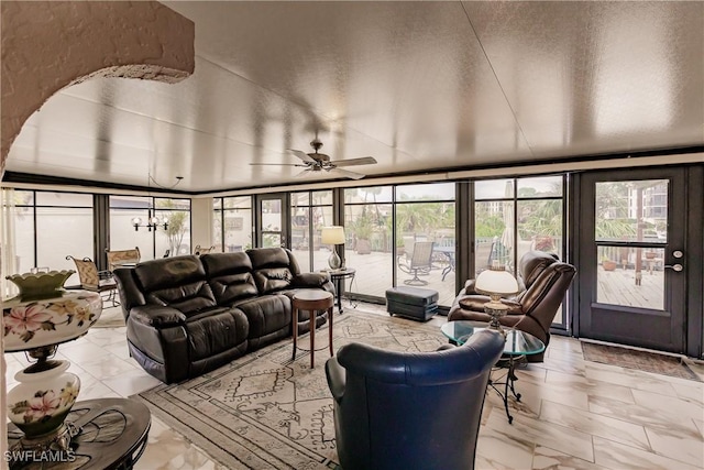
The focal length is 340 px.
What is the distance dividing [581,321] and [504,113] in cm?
337

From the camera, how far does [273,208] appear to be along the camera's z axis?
26.2 feet

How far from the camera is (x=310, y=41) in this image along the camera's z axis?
173 centimetres

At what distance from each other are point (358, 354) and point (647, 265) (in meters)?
4.45

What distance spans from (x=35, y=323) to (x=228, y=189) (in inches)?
309

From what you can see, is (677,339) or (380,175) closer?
(677,339)

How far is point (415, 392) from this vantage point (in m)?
1.64

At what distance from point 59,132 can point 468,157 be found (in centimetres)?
462

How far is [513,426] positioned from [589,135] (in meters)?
2.84

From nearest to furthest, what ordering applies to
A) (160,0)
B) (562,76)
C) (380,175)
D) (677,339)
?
(160,0), (562,76), (677,339), (380,175)

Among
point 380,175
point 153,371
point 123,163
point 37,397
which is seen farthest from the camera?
point 380,175

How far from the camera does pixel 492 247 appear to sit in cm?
538

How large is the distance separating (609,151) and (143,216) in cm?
903

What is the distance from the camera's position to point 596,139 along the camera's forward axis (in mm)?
3590

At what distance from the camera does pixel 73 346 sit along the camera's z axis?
4285 mm

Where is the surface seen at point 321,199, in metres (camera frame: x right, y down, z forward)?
(-0.63, -0.74, 7.19)

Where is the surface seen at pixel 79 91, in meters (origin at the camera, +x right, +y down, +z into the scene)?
(-1.84, -0.97, 2.33)

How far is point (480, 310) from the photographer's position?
12.4 ft

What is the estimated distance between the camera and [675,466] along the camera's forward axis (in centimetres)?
225

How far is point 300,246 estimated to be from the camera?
24.9 feet

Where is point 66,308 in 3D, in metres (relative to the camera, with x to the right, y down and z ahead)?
(-1.02, 0.26, 1.22)

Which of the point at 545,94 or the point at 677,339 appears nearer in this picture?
the point at 545,94
